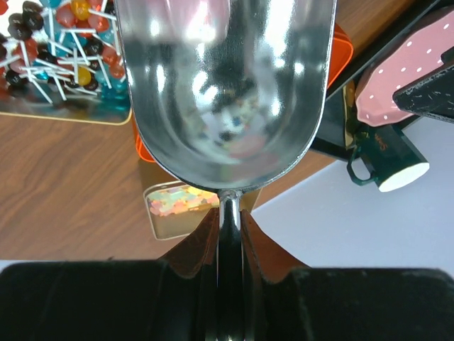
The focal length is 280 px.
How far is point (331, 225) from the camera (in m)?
0.577
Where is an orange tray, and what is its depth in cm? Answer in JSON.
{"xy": [342, 47], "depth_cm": 27.4}
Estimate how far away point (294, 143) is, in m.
0.091
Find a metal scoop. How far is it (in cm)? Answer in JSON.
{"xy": [228, 74], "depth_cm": 8.8}
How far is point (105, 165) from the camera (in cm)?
38.7
